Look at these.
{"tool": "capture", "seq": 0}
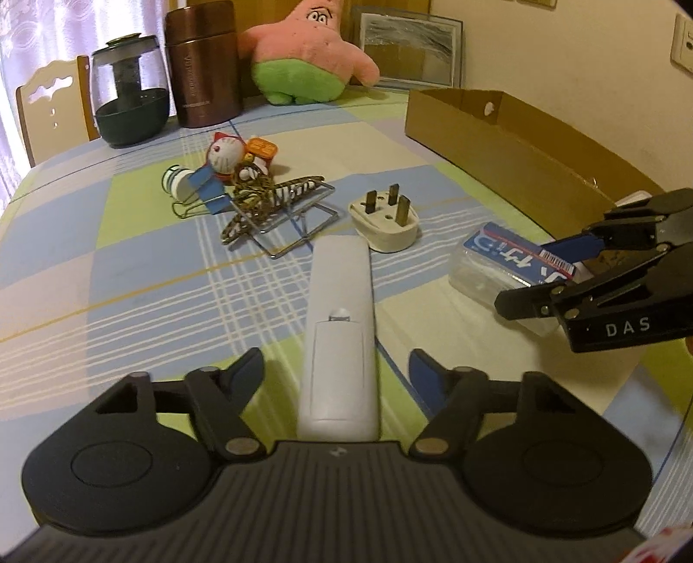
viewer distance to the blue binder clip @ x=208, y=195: 25.3 cm
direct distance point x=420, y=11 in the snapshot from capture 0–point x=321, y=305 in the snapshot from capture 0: 70.0 cm
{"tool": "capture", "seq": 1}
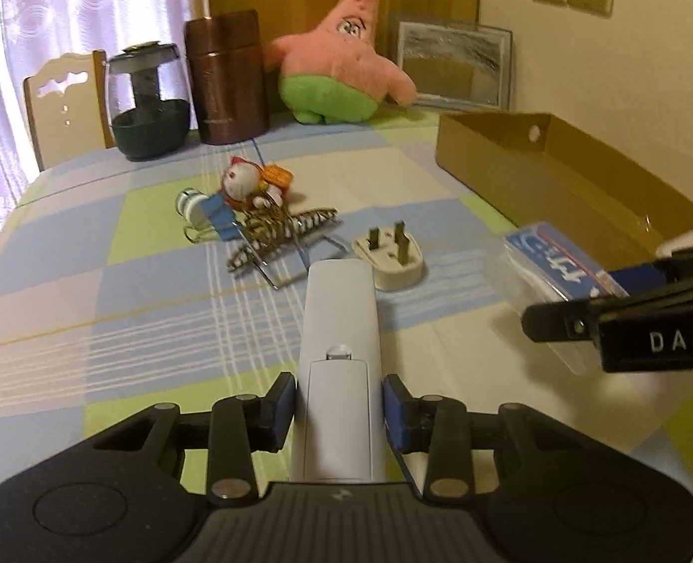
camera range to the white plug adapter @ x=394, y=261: 26.5 cm
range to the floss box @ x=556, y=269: 16.6 cm
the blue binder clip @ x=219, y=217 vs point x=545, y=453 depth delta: 23.9 cm
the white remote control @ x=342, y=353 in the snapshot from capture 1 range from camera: 16.3 cm
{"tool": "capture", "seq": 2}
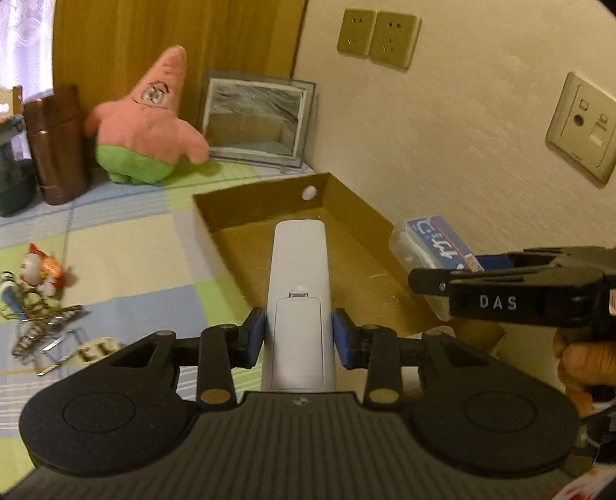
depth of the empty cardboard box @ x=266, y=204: 39.9 cm
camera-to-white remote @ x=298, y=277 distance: 17.3 cm
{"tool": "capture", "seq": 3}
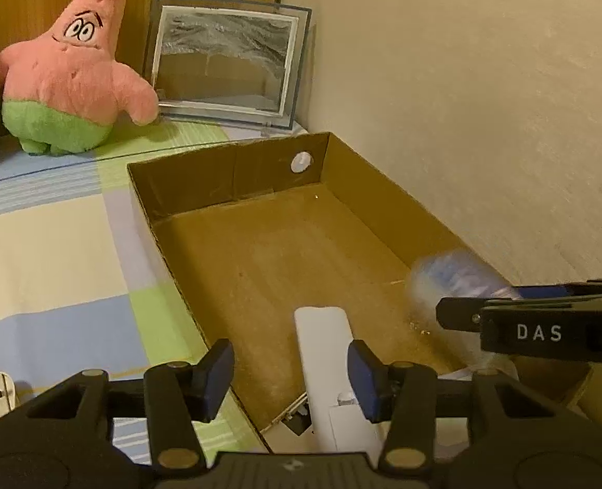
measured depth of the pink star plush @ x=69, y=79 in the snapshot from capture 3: 33.9 cm
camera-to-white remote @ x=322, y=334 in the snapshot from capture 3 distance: 25.4 cm
